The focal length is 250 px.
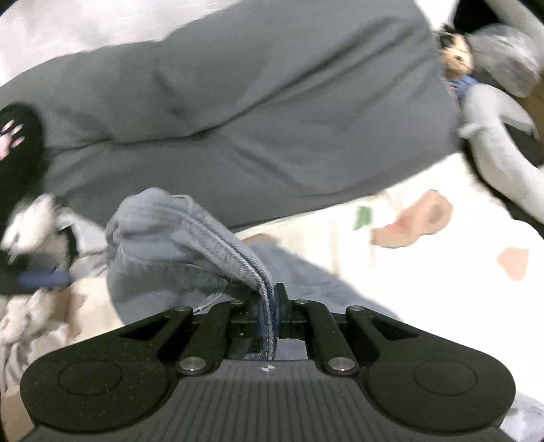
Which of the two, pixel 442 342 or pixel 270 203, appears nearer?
pixel 442 342

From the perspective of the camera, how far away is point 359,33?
27.2 centimetres

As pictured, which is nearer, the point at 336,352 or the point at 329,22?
the point at 336,352

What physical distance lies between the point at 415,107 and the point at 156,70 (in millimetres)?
416

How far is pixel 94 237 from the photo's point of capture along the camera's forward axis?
400 millimetres

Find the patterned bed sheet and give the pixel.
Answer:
(425, 272)

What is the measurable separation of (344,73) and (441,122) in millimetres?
185

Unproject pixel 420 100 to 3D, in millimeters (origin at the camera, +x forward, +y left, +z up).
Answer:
(318, -234, 210)

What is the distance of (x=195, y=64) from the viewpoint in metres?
0.304

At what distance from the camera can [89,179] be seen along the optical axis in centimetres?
37.0

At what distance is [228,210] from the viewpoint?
413 mm

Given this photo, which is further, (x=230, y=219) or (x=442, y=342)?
(x=230, y=219)

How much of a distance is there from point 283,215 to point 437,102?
0.336 meters

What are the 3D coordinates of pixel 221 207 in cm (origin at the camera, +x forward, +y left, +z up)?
(41.0, 8.6, 3.8)

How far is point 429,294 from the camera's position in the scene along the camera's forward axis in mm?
292

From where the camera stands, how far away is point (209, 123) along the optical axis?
351 millimetres

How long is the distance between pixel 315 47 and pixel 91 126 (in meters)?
0.394

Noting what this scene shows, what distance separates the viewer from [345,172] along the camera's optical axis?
38.7cm
